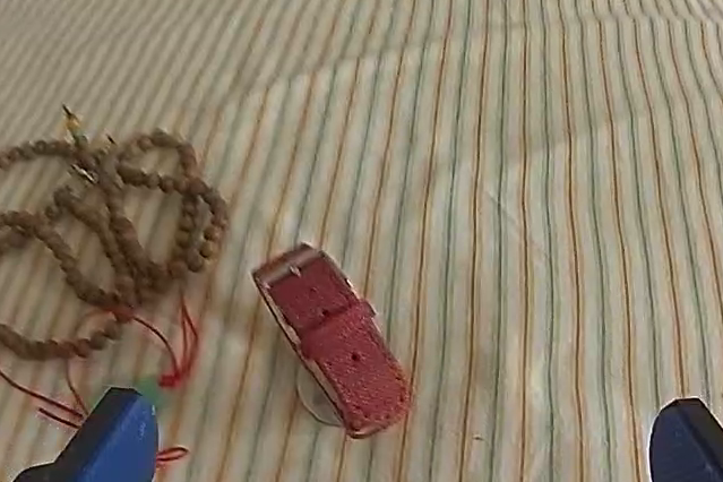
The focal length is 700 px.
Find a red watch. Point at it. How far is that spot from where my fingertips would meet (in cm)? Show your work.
Where the fingertips would meet: pixel (400, 396), depth ≈ 12.9 cm
Red watch: pixel (335, 338), depth ≈ 17.3 cm
Forward = object depth - fingertip depth = 17.3 - 12.9 = 4.4 cm
Right of the fingertips ≈ -1.6 cm
Down from the fingertips ≈ -0.3 cm
Total distance = sqrt(forward^2 + right^2 + down^2) = sqrt(4.4^2 + (-1.6)^2 + (-0.3)^2) = 4.7 cm
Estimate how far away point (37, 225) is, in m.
0.245
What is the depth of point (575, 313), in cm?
23.1
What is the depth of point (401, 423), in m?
0.208
